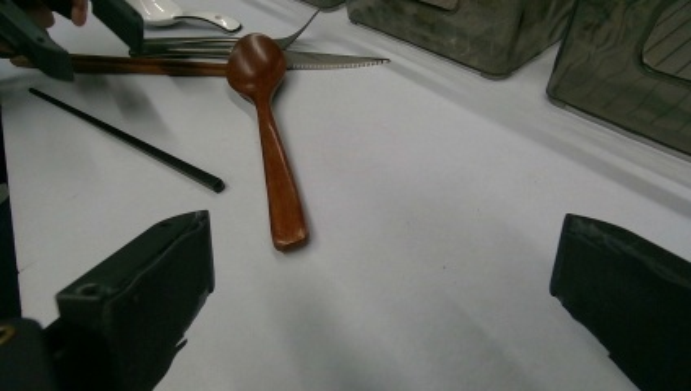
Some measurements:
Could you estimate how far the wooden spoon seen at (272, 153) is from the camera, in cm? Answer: It's about 18.5 cm away.
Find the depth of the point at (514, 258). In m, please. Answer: I'd estimate 0.135 m.
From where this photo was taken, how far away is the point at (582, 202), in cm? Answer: 14.6 cm from the camera.
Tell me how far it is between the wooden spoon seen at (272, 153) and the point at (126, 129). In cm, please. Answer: It's about 12.3 cm.
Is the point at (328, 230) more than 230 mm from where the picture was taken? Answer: no
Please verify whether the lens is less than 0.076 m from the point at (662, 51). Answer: no
